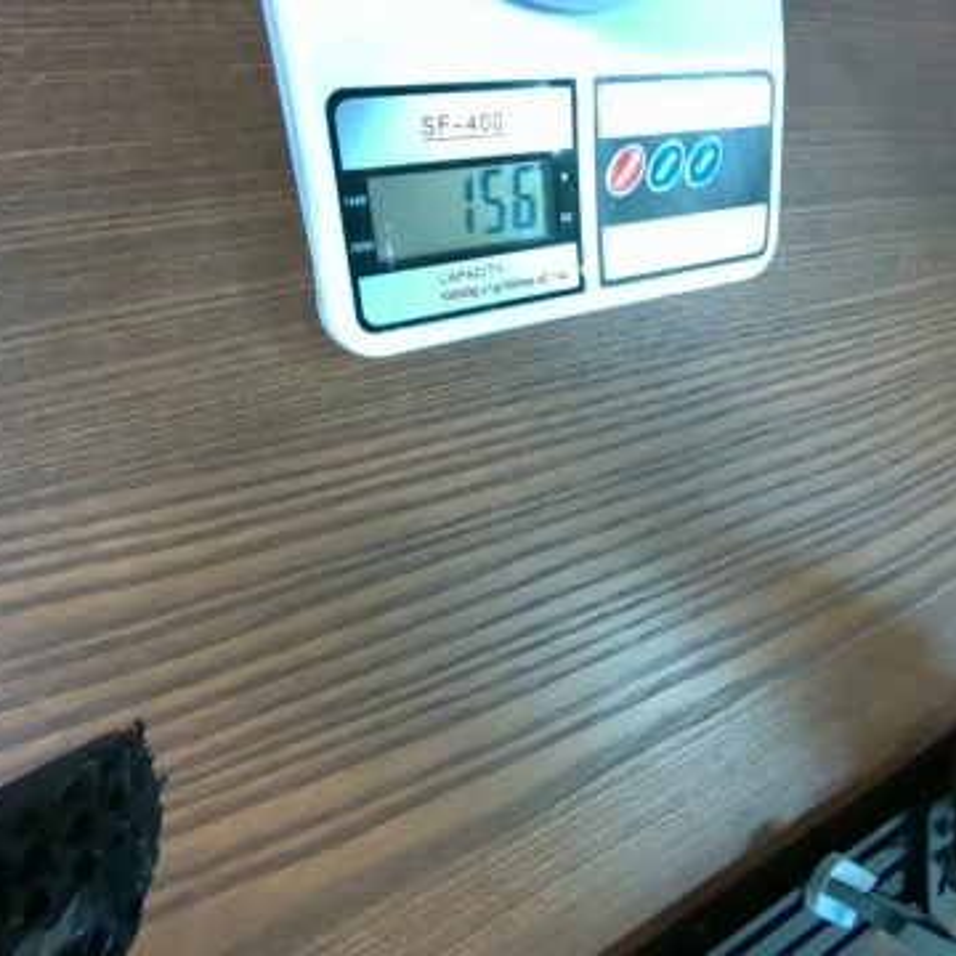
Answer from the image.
Distance from the fingertips to the display at (x=450, y=211): 15.7 cm.
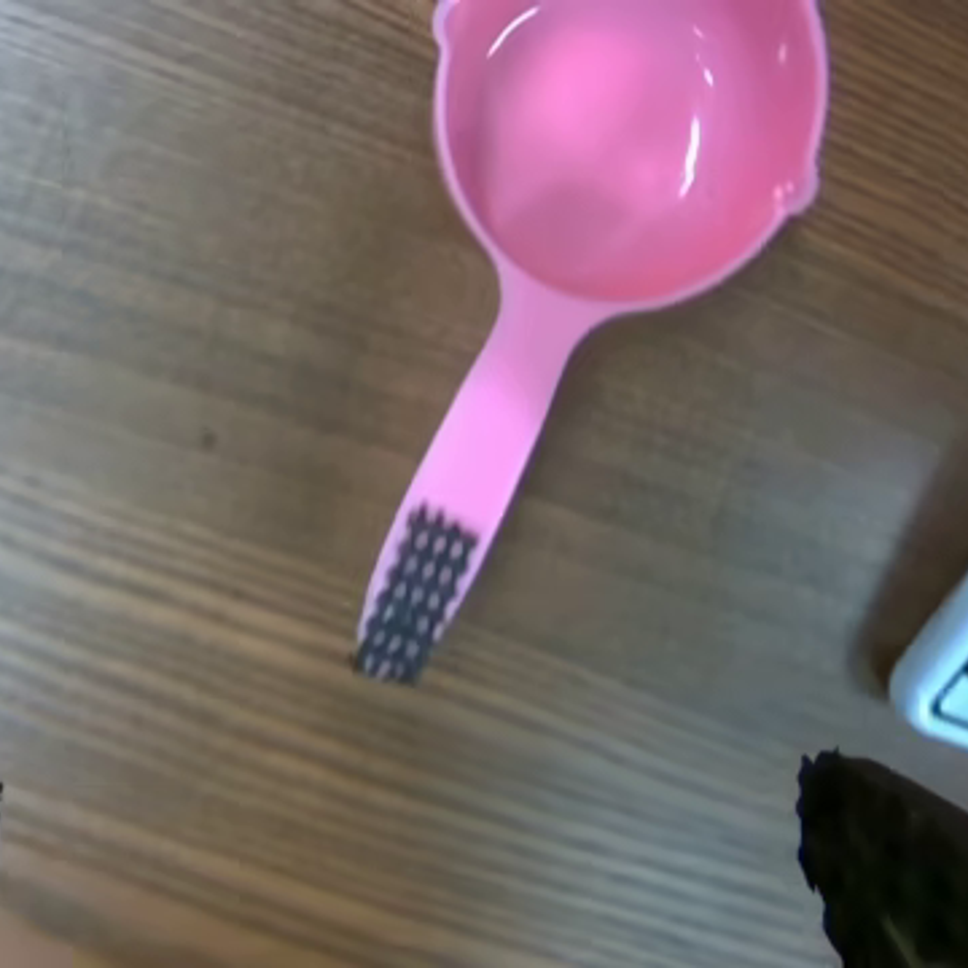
Distance from the fingertips to the pink scoop at (x=627, y=108): 15.4 cm.
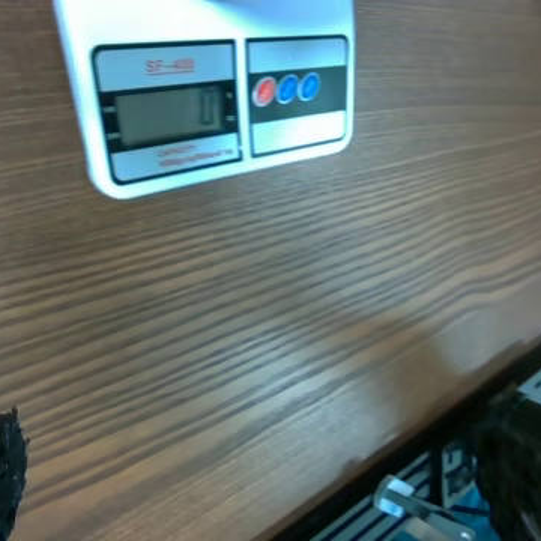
Distance from the fingertips to the scale at (x=212, y=80): 17.3 cm.
